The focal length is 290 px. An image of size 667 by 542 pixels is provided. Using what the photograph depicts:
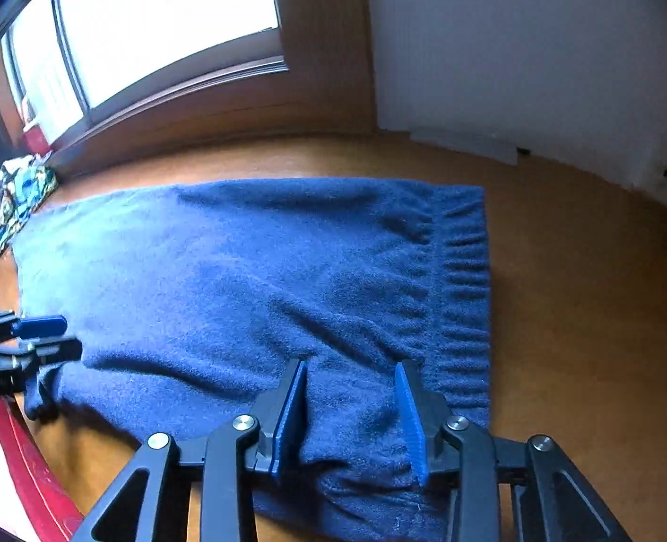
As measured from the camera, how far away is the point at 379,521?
0.241 ft

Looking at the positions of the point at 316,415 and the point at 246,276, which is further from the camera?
the point at 246,276

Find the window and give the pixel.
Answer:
(158, 29)

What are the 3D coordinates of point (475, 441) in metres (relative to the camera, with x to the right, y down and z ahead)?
(0.036, 0.043, 0.059)

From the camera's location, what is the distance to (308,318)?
0.128 m

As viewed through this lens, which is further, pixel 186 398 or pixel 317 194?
pixel 317 194

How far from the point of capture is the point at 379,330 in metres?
0.121

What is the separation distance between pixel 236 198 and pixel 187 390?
0.436 ft

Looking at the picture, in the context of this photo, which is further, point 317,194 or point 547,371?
point 317,194

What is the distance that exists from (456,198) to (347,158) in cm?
12.9

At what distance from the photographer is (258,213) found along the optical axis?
0.187m

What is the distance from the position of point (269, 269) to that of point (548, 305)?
0.162m

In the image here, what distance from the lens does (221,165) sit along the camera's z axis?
291 mm

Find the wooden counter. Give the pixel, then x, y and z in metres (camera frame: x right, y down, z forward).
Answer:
(584, 345), at (0.142, 0.040, 0.116)

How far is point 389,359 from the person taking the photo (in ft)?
0.383

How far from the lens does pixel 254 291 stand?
142 millimetres

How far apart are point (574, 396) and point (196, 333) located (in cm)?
19.8

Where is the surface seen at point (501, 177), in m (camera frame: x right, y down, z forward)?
(0.145, -0.084, 0.216)

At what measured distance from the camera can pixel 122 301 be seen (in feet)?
0.519
